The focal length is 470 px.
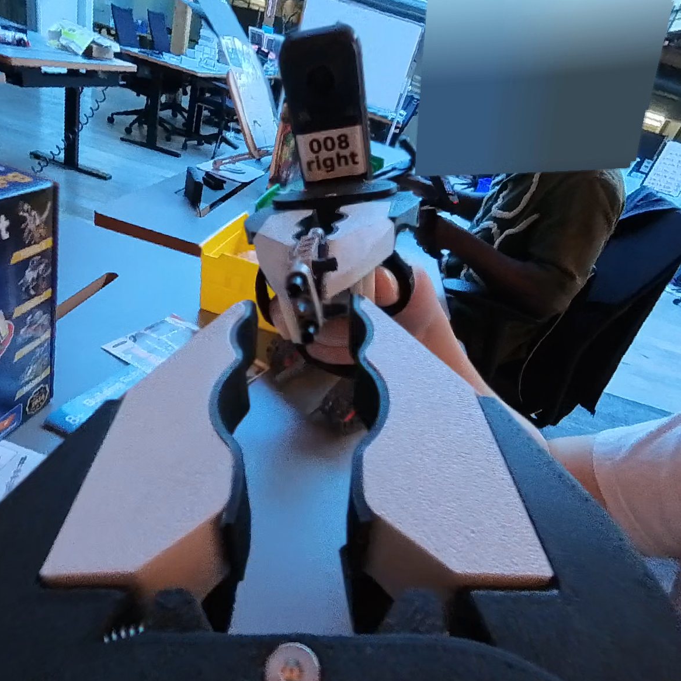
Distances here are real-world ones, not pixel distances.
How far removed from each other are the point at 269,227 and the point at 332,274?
7.1 centimetres

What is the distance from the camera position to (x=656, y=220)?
4.140ft

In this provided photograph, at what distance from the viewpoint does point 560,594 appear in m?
0.063

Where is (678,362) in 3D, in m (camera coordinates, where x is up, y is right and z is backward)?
(-0.143, 2.272, -3.365)

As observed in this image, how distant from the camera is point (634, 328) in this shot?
1.271 m

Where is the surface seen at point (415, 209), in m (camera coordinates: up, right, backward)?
(0.063, 0.035, -0.231)

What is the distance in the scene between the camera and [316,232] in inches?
7.46

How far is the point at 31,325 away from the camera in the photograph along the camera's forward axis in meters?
0.375

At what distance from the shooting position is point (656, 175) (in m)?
3.514

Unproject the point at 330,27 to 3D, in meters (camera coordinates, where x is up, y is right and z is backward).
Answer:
(0.164, -0.006, -0.248)

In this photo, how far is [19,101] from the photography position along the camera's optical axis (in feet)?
13.951

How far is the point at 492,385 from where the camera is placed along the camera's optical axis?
1322 millimetres

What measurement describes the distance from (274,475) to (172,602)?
0.425 metres

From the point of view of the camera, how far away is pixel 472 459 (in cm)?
8.2
